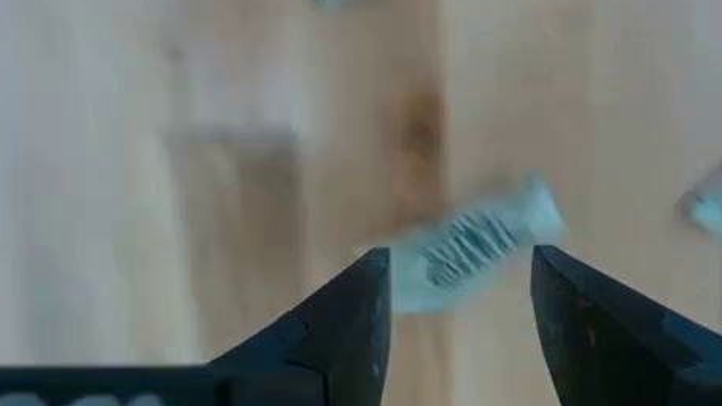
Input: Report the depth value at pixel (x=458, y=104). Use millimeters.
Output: 148 millimeters.
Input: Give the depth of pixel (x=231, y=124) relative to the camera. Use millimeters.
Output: 154 millimeters.
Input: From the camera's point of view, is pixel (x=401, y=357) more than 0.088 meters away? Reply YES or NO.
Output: YES.
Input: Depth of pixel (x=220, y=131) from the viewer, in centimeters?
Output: 15.5 centimeters.
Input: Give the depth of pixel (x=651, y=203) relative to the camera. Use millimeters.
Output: 149 millimeters.
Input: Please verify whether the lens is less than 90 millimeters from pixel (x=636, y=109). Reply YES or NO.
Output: NO.
